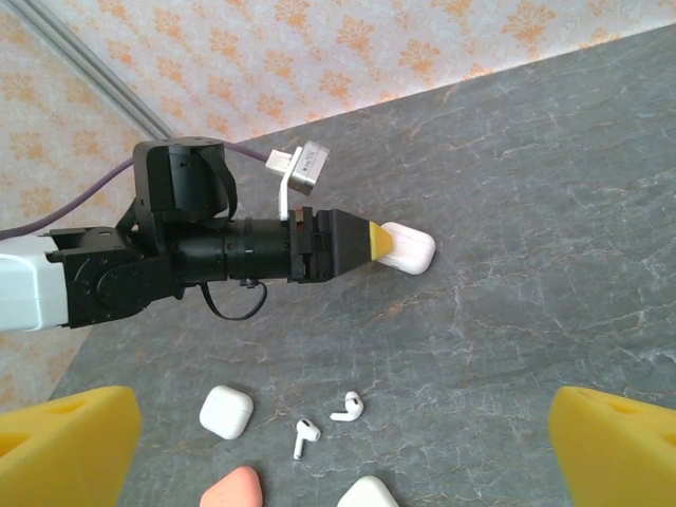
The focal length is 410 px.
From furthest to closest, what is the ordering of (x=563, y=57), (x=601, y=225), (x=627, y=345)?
(x=563, y=57), (x=601, y=225), (x=627, y=345)

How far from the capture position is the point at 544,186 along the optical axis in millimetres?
396

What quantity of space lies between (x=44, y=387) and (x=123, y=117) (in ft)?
1.706

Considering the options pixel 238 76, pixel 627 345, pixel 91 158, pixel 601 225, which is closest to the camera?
pixel 627 345

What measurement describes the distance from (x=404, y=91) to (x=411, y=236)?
31.1 centimetres

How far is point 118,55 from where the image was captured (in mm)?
745

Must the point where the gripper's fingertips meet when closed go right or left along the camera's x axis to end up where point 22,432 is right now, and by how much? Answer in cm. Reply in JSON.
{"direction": "left", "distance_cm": 5.5}

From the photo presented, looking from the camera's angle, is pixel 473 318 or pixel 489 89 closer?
pixel 473 318

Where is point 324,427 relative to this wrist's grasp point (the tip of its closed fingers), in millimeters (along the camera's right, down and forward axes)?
(-16, 123, 273)

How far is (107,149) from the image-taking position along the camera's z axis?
798 mm

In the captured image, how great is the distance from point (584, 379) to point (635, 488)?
0.257 meters

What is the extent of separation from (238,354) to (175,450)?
11.7 centimetres

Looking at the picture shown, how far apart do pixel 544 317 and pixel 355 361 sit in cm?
16.9

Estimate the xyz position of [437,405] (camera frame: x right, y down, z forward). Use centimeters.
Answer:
(7.6, 12.4, 32.9)

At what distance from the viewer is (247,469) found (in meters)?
0.364

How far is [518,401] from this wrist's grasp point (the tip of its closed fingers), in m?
0.256

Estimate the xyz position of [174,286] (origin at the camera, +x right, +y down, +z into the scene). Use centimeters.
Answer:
(-13.4, 3.0, 33.1)

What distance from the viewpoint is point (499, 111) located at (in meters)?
0.488

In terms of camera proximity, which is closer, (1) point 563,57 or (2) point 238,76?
(1) point 563,57

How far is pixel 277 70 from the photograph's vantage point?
66.6cm

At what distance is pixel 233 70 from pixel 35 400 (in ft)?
2.114

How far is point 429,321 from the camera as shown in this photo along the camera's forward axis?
0.375 m

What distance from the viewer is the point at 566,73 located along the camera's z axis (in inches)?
18.40

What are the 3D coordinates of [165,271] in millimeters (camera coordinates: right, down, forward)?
(-138, 17, 320)

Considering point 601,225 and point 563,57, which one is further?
point 563,57

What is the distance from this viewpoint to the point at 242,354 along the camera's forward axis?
470 millimetres

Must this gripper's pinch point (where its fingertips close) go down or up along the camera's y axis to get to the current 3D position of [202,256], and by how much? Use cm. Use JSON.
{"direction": "up", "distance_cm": 3.0}
